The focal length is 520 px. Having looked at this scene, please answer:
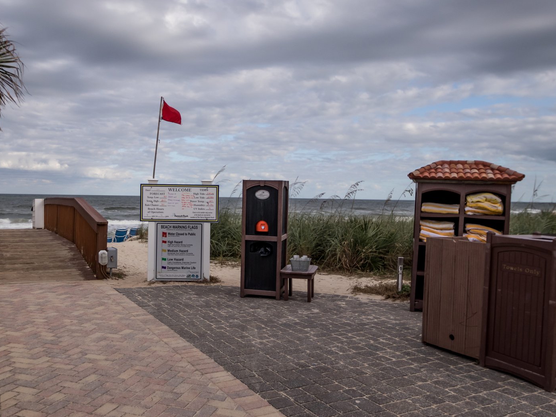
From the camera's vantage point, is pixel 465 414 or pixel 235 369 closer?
pixel 465 414

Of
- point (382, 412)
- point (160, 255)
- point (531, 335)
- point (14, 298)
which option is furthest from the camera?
point (160, 255)

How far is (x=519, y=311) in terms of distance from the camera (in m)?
4.77

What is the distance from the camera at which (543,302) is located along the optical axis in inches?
180

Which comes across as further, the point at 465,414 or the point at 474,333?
the point at 474,333

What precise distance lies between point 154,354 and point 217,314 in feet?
6.34

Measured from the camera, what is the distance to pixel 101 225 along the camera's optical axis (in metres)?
9.35

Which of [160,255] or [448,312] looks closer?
[448,312]

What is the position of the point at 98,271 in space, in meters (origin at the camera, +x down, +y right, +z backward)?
(1.18, -3.37, -9.42)

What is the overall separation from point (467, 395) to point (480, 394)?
0.13 m

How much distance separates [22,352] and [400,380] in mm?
3591

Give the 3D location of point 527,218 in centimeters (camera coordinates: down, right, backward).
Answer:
(24, 571, -1255)

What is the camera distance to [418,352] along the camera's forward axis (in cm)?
549

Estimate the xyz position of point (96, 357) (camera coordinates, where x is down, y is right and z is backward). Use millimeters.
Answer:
(1437, -1750, -4842)

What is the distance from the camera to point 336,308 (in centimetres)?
754

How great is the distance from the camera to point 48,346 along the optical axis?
5.11 meters

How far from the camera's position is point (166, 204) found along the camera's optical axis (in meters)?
9.08

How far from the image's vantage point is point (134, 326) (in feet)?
19.9

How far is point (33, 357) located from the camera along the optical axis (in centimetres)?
476

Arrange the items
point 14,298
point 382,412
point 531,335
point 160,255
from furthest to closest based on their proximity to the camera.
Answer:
point 160,255 → point 14,298 → point 531,335 → point 382,412

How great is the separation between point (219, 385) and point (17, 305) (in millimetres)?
4155

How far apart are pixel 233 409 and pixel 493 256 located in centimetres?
279

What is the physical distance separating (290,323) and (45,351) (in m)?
2.94
